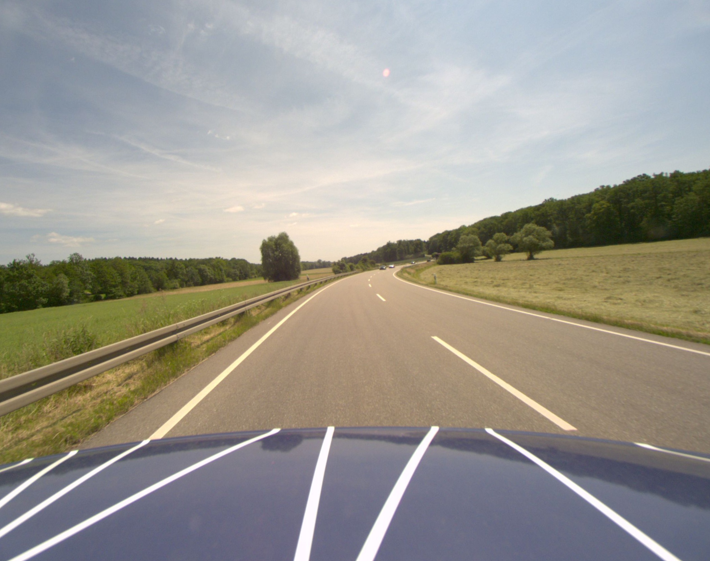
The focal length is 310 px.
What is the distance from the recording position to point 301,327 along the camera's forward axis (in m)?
8.85

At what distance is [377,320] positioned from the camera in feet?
33.2

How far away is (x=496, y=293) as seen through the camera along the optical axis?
24253 millimetres

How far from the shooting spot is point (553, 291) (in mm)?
23957

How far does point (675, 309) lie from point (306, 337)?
16.3 metres

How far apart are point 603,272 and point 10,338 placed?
52.1 m

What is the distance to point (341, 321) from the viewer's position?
992 centimetres

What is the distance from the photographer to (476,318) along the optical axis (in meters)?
10.1

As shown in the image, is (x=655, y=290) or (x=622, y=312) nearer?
(x=622, y=312)

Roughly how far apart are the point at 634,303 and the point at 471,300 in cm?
801

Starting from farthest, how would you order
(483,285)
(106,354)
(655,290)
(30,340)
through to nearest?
(483,285) → (655,290) → (30,340) → (106,354)

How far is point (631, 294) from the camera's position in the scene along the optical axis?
1880cm

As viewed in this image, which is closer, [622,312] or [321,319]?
[321,319]

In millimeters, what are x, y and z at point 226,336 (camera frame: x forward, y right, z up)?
(7795, -3368, -1451)

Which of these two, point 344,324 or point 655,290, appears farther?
point 655,290

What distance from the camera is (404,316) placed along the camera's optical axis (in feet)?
35.7

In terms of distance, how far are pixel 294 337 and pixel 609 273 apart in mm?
38958

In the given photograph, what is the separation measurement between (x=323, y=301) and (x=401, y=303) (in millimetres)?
4268

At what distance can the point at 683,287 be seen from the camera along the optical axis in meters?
20.5

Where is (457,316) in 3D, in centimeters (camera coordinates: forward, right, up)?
(1081, 342, -121)

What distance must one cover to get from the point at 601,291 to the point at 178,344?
2619 cm

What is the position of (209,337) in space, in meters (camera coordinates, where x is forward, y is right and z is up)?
(9.49, -4.67, -1.81)

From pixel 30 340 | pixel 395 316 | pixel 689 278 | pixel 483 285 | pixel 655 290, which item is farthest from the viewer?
pixel 483 285
